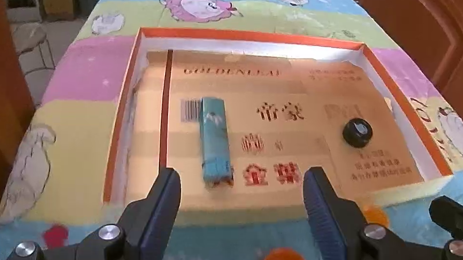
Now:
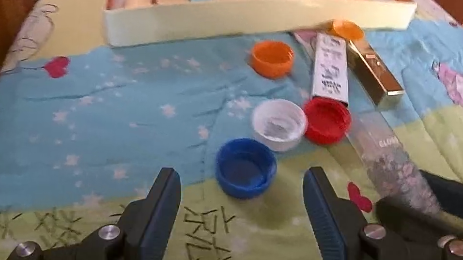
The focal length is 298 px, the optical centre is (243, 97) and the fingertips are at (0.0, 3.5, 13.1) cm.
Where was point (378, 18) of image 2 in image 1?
[410, 197]
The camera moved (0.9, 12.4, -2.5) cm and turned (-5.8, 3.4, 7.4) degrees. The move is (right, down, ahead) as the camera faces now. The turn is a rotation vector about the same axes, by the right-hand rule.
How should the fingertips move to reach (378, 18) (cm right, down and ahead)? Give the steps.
Match in image 1: (410, 197)
Lens distortion: too large to triangulate
Estimated depth ~ 26.7 cm
Right of the camera ~ 13.4 cm
Down from the camera ~ -7.8 cm
From the fingertips = (right, down, depth) - fingertips = (13.4, -7.8, 26.7) - (0.0, 3.5, 13.1) = (13.4, -11.3, 13.6) cm
Between the fingers? no
